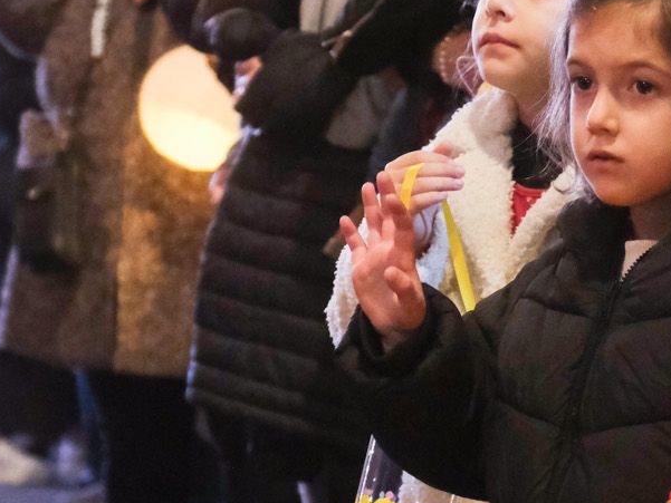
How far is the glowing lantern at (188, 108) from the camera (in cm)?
653.9
